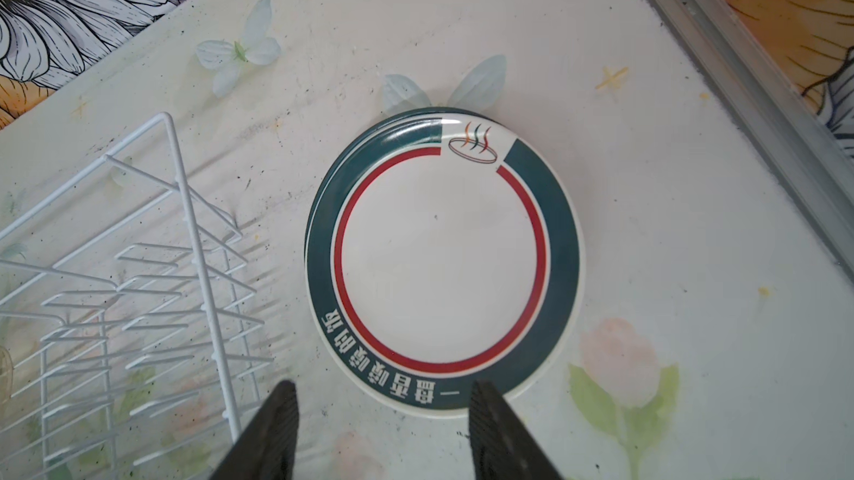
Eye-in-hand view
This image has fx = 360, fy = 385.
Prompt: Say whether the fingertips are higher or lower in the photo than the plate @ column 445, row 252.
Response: The fingertips are lower in the photo.

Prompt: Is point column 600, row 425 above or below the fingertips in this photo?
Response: Point column 600, row 425 appears below the fingertips in the photo.

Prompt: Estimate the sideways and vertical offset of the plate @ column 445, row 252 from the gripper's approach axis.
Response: Shift 0.045 m to the right and 0.059 m down.

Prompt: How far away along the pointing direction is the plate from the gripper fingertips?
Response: Roughly 0.143 m ahead of the tips.

